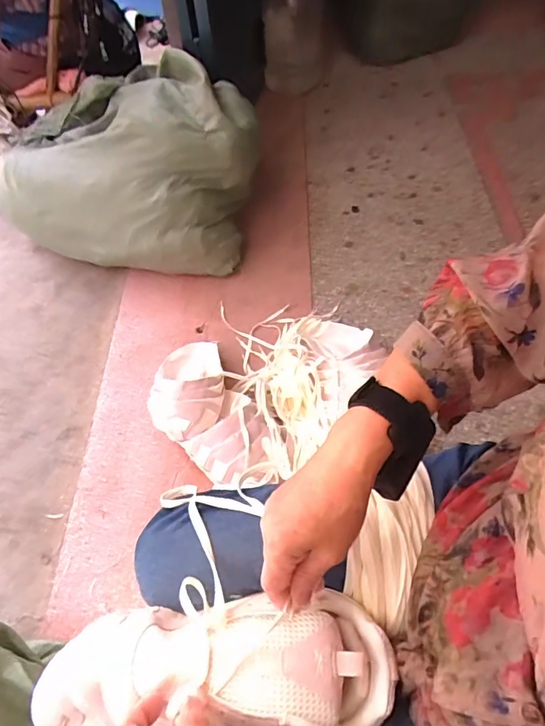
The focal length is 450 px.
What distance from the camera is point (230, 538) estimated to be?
412 millimetres

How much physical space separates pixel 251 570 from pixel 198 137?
0.95 metres

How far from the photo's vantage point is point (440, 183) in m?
1.46

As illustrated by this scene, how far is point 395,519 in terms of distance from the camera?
15.68 inches

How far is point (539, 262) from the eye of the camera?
0.969 ft

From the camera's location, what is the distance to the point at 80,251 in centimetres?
117.6

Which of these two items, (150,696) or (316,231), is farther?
(316,231)

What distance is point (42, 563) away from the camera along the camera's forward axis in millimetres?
882

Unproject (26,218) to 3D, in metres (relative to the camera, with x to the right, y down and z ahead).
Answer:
(-0.633, -0.372, 1.148)

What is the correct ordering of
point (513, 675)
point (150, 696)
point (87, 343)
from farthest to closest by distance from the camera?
1. point (87, 343)
2. point (150, 696)
3. point (513, 675)

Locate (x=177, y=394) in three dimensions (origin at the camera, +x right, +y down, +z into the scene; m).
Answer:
(-0.183, 0.060, 0.867)

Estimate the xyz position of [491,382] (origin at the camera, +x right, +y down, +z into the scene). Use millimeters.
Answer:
(158, 14, 329)

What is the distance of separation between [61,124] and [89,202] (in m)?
0.34

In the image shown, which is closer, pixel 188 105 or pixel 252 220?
pixel 188 105

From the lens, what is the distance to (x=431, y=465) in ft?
1.47

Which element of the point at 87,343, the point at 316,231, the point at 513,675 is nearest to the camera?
the point at 513,675

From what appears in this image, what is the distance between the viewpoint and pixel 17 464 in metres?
1.00

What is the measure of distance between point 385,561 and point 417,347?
0.643 feet

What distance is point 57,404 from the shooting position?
1080mm

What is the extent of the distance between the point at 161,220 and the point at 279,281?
340 mm

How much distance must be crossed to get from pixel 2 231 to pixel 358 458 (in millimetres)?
1513

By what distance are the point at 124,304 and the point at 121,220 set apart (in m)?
0.22

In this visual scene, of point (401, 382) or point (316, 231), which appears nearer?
point (401, 382)
